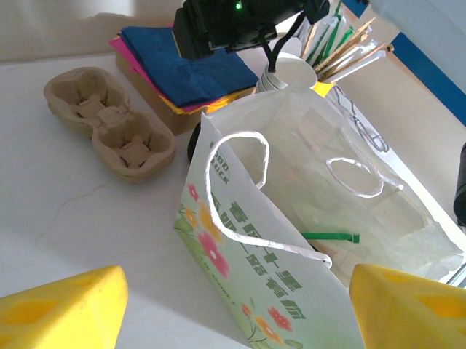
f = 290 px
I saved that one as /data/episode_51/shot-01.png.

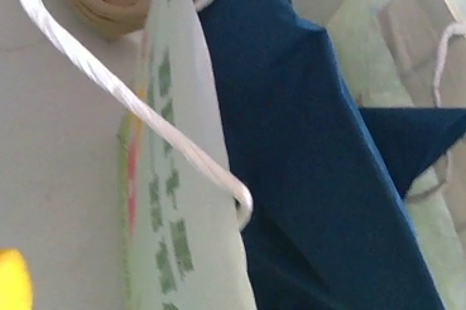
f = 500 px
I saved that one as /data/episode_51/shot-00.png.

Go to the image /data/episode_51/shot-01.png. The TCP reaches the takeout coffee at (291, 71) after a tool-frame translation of 91 mm right, 22 mm up and 427 mm forward.
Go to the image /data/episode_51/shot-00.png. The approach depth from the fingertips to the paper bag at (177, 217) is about 63 mm.
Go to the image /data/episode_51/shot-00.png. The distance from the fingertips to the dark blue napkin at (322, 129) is 71 mm.
